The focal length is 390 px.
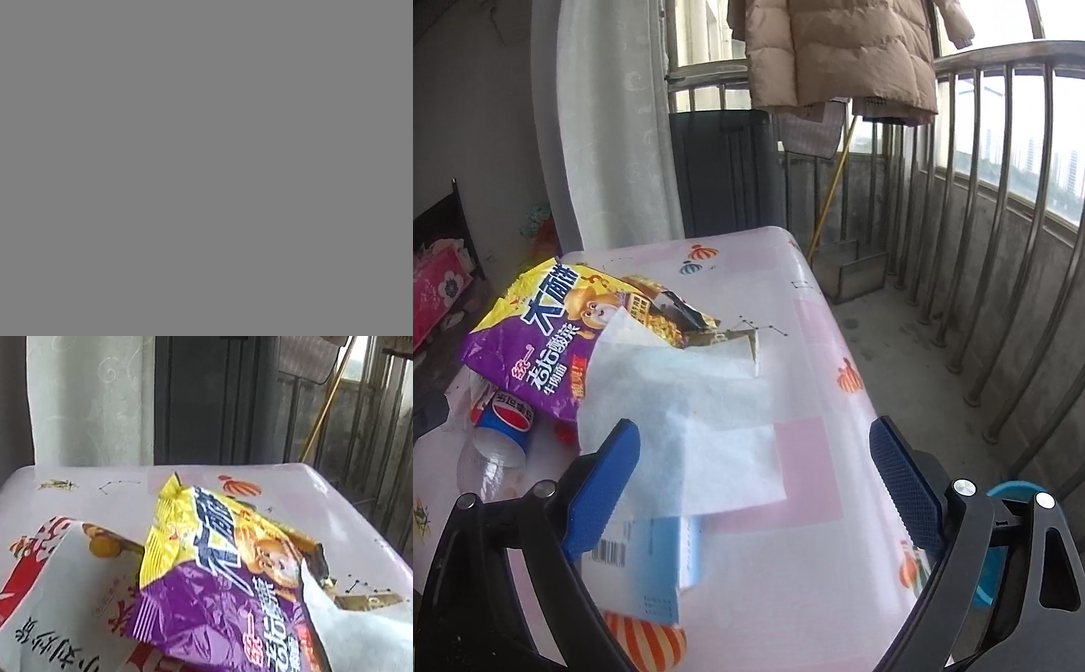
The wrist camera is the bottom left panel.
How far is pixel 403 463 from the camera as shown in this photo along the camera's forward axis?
1378 mm

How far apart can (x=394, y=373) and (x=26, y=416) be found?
1.377m

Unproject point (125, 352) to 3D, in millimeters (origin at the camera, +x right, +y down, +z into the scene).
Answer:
(-186, -371, 875)

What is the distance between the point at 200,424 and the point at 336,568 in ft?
2.369

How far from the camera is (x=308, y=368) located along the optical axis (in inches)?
54.14

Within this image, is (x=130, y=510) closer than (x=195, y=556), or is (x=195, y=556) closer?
(x=195, y=556)

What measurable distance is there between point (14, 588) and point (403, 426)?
1.515 m

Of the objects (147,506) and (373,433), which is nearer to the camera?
(147,506)

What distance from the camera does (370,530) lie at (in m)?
0.537

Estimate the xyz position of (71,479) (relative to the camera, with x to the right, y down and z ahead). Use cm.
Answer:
(-22.9, -5.2, 64.6)

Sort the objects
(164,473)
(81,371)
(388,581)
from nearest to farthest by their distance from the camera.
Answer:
(388,581) → (164,473) → (81,371)

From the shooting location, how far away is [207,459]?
44.12 inches

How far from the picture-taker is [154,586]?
7.47 inches

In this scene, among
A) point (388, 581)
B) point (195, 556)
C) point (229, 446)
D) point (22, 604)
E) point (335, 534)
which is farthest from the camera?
point (229, 446)

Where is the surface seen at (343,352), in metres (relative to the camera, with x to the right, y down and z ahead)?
(0.511, -0.616, 1.378)

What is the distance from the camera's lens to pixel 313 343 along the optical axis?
133.2 cm

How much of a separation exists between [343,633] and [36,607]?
0.704 feet

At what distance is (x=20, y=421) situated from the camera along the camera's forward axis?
79.4 cm

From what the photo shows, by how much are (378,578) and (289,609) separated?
0.236 meters

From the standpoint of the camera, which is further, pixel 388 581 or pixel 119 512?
pixel 119 512

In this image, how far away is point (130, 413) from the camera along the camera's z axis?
3.126 feet

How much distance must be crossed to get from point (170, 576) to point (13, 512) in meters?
0.418

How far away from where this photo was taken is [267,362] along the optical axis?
3.325 feet
